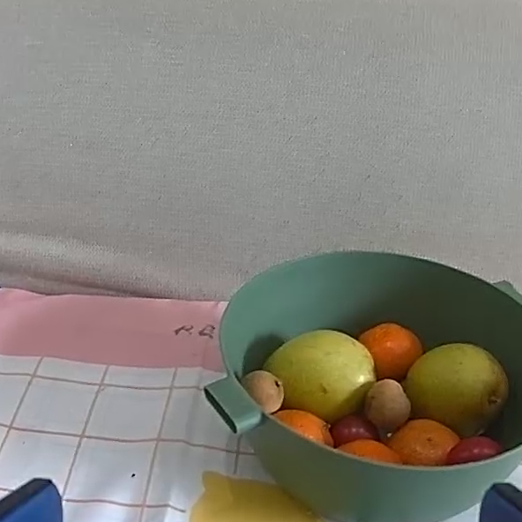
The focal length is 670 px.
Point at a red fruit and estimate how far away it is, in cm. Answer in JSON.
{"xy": [353, 428], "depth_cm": 37.1}
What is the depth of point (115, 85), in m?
0.50
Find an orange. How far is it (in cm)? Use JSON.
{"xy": [392, 344], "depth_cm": 41.5}
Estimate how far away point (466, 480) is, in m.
0.29
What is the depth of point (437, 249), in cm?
53.5
